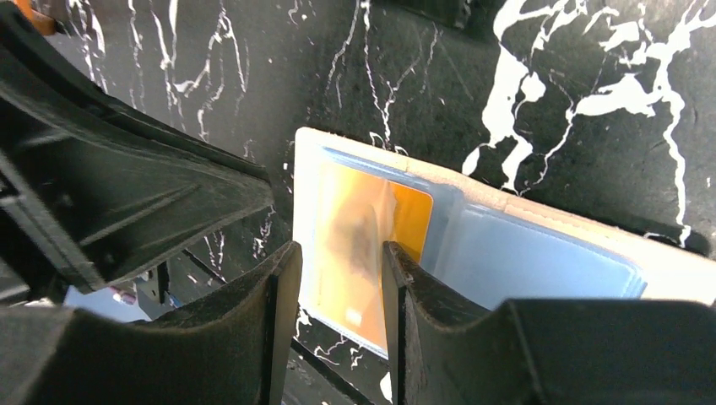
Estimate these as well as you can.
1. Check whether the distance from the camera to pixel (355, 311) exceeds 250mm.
Nope.
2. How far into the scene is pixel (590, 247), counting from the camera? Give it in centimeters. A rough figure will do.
About 12cm.
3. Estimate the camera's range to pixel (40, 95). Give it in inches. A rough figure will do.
About 5in.
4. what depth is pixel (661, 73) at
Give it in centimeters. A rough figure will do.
About 10cm.
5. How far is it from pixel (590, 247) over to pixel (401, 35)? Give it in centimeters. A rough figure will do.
About 10cm.
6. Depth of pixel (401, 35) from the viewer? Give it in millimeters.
About 137mm.
